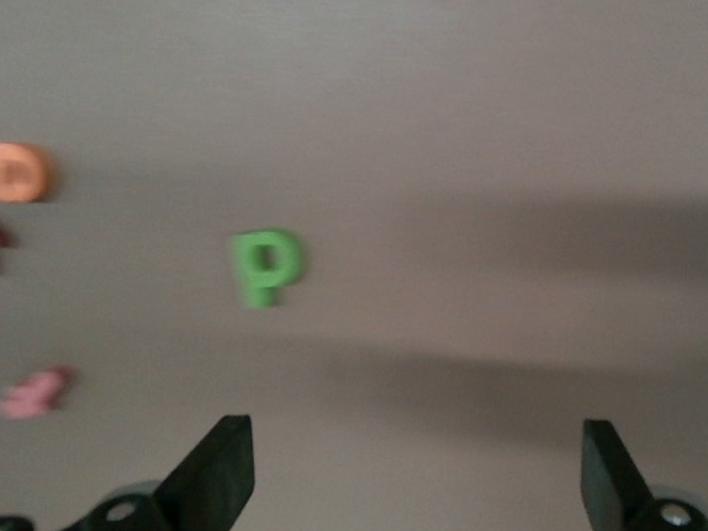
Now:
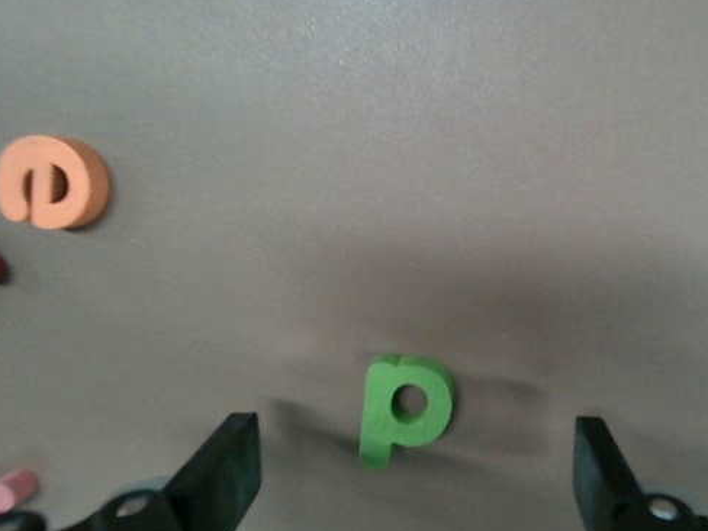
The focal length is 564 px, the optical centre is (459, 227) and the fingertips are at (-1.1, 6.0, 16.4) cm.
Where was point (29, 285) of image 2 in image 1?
[26, 242]
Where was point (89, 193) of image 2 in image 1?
[38, 173]
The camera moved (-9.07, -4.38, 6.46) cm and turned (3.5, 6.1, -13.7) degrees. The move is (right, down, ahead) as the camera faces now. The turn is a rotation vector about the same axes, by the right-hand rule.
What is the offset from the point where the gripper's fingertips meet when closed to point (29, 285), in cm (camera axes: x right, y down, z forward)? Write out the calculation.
In image 1: (26, 242)
Lens distortion: small
Without the rotation = (26, 242) rotated by (-3.5, -6.1, 13.7) degrees = (-71, 159)
Disparity in y = 159 - 285 = -126 px
Pixels from centre = 159 - 227 = -68 px
Depth = (focal length × move down - pixels from centre × move ahead) / disparity = (564 × (-4.38) - (-68) × 6.46) / (-126) = (-2470.32 - (-439.28)) / (-126) = -2031.04 / (-126) = 16.1 cm
Right of the camera = (x - centre x) × depth / focal length = (29 - 459) × 16.1 / 564 = -12.3 cm
Down from the camera = (y - centre y) × depth / focal length = (285 - 227) × 16.1 / 564 = 1.7 cm
Offset = (right, down, depth) - fingertips = (-12.3, 1.7, 16.1) - (-1.1, 6.0, 16.4) = (-11.2, -4.3, -0.3) cm
Would closing now pinch that exact spot? no
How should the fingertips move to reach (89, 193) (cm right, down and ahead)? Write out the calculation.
In image 1: (38, 173)
Lens distortion: small
Without the rotation = (38, 173) rotated by (-3.5, -6.1, 13.7) degrees = (-35, 91)
Disparity in x = -35 - 89 = -124 px
Pixels from centre = -35 - 459 = -494 px
Depth = (focal length × move right - pixels from centre × move ahead) / disparity = (564 × (-9.07) - (-494) × 6.46) / (-124) = (-5115.48 - (-3191.24)) / (-124) = -1924.24 / (-124) = 15.5 cm
Right of the camera ≈ -10.3 cm
Down from the camera ≈ -0.9 cm
Offset = (right, down, depth) - fingertips = (-10.3, -0.9, 15.5) - (-1.1, 6.0, 16.4) = (-9.2, -6.9, -0.9) cm
Would closing now pinch that exact spot? no
